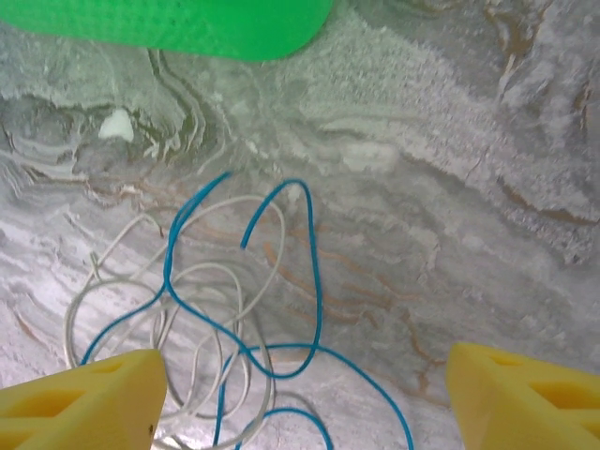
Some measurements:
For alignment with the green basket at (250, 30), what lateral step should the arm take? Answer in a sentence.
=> I need to move sideways to line up with the green basket, and the move is 0.021 meters to the left.
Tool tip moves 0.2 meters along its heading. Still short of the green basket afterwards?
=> no
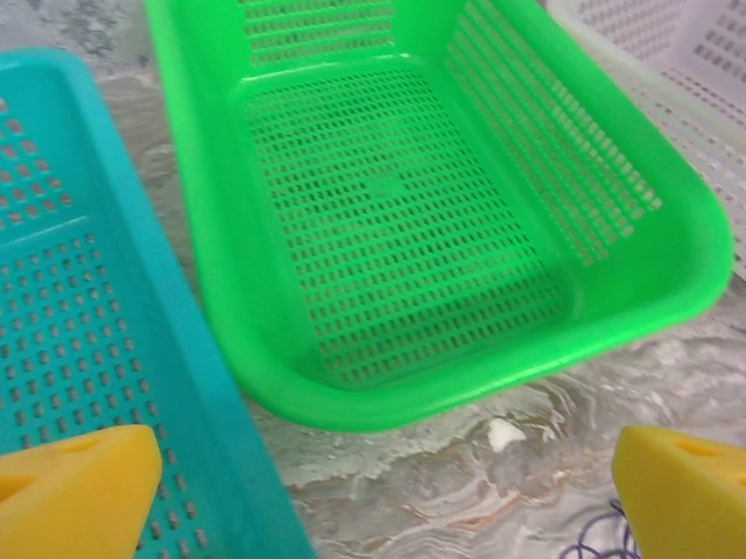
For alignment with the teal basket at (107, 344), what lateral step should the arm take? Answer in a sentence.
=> I need to move sideways to line up with the teal basket at (107, 344), and the move is 0.167 meters to the left.
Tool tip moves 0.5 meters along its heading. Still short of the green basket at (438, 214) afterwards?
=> no
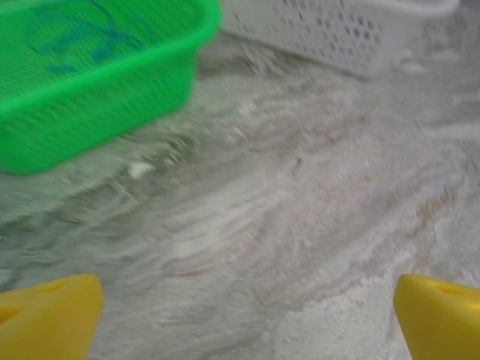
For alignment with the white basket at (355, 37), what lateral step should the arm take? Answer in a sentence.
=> I need to move sideways to line up with the white basket at (355, 37), and the move is 0.115 meters to the right.
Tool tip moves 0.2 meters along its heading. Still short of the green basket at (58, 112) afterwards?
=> no
